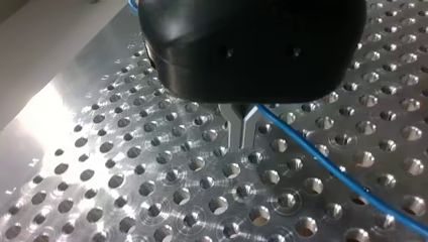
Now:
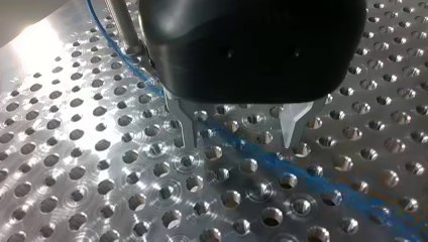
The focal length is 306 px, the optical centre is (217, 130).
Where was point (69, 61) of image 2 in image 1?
[109, 107]
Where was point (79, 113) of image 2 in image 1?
[140, 163]
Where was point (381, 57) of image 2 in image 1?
out of view
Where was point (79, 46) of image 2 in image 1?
[115, 90]
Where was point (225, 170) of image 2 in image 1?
[334, 205]
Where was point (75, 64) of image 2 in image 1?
[116, 109]
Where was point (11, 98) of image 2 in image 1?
[57, 158]
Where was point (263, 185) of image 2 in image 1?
[386, 215]
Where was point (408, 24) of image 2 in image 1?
out of view
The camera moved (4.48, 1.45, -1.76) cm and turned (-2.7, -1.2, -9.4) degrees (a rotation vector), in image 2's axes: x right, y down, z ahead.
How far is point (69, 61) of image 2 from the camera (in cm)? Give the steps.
Match in image 1: (109, 107)
Lens distortion: small
With the camera's turn undone = (109, 107) rotated by (2.7, 1.2, 9.4) degrees = (122, 76)
Disparity in x = 122 - 69 = 53 px
Pixels from centre = 122 - 217 = -95 px
Depth = (focal length * move right - pixels from centre * move ahead) / disparity = (306 * 4.48 - (-95) * (-1.76)) / 53 = (1370.88 - 167.2) / 53 = 1203.68 / 53 = 22.7 cm
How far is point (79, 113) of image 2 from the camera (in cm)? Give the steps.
Match in image 1: (140, 163)
Lens distortion: small
With the camera's turn undone = (140, 163) rotated by (2.7, 1.2, 9.4) degrees = (144, 136)
Disparity in x = 144 - 79 = 65 px
Pixels from centre = 144 - 217 = -73 px
Depth = (focal length * move right - pixels from centre * move ahead) / disparity = (306 * 4.48 - (-73) * (-1.76)) / 65 = (1370.88 - 128.48) / 65 = 1242.4 / 65 = 19.1 cm
